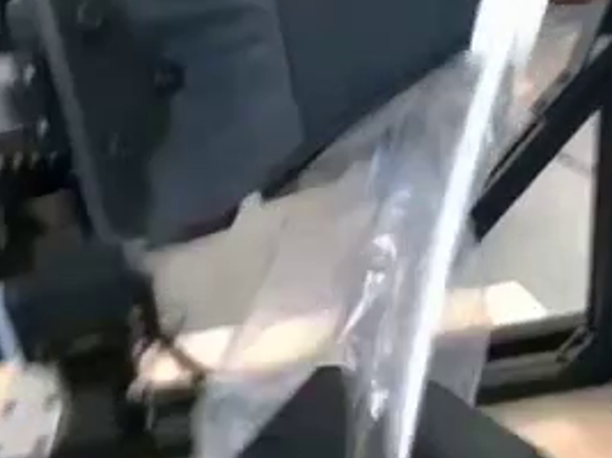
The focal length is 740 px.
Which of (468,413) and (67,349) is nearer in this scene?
(468,413)

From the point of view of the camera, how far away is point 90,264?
1.447ft

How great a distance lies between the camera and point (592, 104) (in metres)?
0.460

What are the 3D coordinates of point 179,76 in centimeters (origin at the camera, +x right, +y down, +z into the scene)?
(-2.3, -2.8, 13.7)

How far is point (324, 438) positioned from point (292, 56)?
0.073 metres

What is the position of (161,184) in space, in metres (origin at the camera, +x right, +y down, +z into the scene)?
(-0.028, -0.009, 0.144)

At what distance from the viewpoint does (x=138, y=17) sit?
5.34 inches

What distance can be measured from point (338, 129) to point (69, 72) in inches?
1.99

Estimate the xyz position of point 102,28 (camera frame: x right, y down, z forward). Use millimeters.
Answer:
(-37, -36, 136)

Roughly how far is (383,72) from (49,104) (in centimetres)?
6.5

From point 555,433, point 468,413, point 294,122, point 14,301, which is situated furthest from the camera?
point 555,433

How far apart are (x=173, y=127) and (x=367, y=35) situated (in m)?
0.041

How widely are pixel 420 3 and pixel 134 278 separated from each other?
36.5cm

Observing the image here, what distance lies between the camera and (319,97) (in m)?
0.127

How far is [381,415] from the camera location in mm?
95

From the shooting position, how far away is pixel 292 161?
132 millimetres

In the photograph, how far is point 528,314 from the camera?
2.016 feet

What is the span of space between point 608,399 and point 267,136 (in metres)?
0.459

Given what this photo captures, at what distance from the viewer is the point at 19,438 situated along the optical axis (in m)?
0.495

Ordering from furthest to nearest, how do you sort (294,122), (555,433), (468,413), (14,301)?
1. (555,433)
2. (14,301)
3. (294,122)
4. (468,413)

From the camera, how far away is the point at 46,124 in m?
0.143

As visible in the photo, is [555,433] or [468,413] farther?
[555,433]

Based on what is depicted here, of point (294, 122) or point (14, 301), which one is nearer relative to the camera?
point (294, 122)
